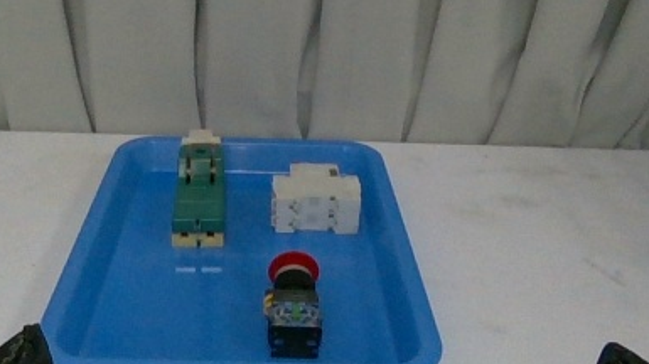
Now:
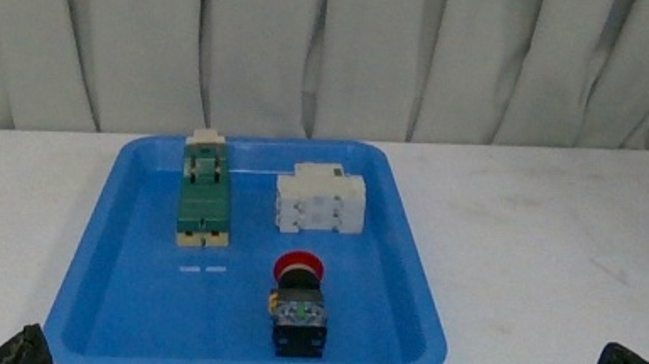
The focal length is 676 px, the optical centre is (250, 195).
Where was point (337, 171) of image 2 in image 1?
[333, 171]
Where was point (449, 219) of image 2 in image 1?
[444, 219]
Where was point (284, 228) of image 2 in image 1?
[279, 228]
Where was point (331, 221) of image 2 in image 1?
[326, 222]
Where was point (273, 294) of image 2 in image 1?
[269, 294]
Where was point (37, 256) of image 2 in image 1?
[32, 258]
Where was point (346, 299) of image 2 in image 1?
[341, 299]
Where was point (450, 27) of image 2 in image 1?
[446, 27]
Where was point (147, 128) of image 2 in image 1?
[142, 129]
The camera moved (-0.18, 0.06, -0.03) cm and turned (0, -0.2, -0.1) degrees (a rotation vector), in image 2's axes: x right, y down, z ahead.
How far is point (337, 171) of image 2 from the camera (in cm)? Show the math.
Match in image 1: (333, 171)
Lens distortion: small
With the camera's turn undone = (333, 171) rotated by (0, 0.2, 0.1) degrees = (335, 171)
Shift in x = 335 - 337 = -2 px, too small to triangulate
Estimated depth ≈ 61.6 cm
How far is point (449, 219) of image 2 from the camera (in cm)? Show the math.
Match in image 1: (444, 219)
Lens distortion: small
With the camera's turn undone = (444, 219) rotated by (0, 0.2, 0.1) degrees = (447, 219)
Shift in x = 447 - 449 = -2 px, too small to triangulate
Estimated depth ≈ 62.2 cm
